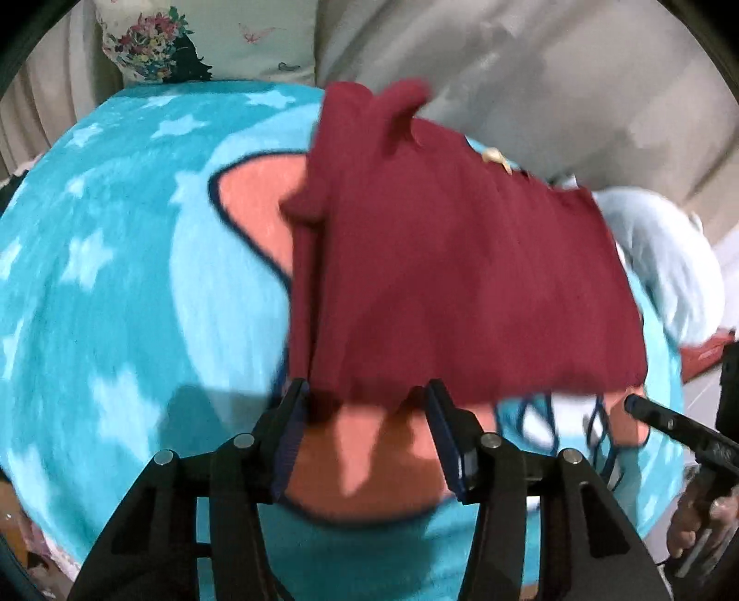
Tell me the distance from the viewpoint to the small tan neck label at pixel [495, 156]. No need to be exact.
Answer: 28 cm
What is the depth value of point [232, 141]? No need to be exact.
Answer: 20 cm
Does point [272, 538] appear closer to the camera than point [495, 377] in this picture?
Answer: Yes
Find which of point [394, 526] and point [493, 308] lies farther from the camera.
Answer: Point [493, 308]
